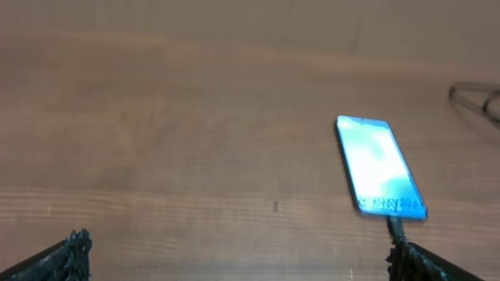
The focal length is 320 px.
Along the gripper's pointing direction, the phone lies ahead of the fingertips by 8.9in.
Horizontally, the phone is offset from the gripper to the right.
